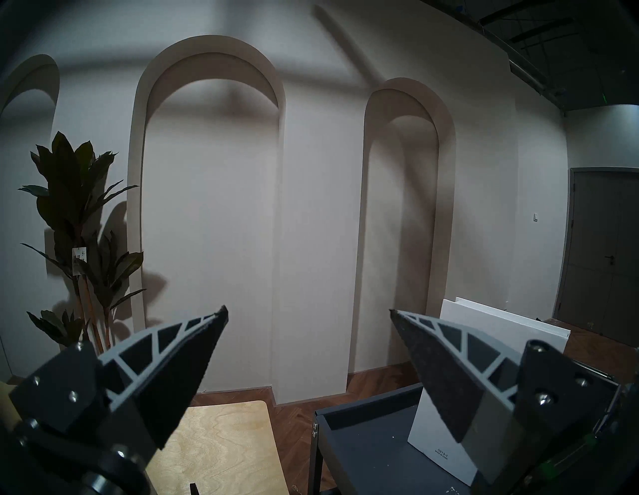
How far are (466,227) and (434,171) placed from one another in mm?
513

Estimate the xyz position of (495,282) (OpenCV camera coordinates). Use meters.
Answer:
(1.622, 0.326, 2.003)

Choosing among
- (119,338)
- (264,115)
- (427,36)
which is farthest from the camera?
(427,36)

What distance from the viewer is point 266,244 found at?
5.051ft

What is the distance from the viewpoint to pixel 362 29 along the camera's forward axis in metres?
1.377

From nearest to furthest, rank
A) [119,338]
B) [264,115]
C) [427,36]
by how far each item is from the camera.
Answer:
[119,338] < [264,115] < [427,36]

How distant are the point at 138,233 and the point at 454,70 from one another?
8.176ft

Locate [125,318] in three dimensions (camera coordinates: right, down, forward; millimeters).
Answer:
(-1014, 389, 1168)

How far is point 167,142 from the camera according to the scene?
129.6 centimetres

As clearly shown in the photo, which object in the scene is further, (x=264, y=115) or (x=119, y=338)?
(x=264, y=115)

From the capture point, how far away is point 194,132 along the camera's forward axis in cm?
133.4

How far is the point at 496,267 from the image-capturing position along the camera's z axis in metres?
1.986

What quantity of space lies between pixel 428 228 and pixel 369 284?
683mm

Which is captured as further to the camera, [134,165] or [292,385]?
[292,385]

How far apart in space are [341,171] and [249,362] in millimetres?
1382

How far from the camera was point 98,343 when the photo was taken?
1.032 m

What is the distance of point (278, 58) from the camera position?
124.9 cm

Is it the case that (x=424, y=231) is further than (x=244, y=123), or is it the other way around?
(x=424, y=231)

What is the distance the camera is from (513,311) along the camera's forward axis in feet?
8.241

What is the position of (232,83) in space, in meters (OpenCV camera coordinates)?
(-0.499, -0.986, 1.359)

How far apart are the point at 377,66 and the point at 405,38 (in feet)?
1.286

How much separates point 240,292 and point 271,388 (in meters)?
0.695

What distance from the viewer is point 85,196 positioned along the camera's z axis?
2.966ft
